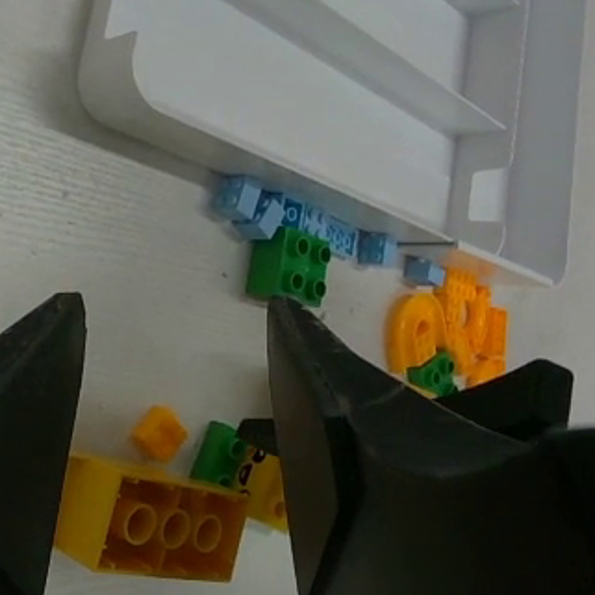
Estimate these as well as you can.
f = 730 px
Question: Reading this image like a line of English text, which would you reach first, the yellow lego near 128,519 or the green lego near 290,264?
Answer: The yellow lego

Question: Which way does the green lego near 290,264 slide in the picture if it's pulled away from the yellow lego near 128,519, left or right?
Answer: Right

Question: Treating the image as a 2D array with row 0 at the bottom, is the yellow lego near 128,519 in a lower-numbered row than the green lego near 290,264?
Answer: Yes

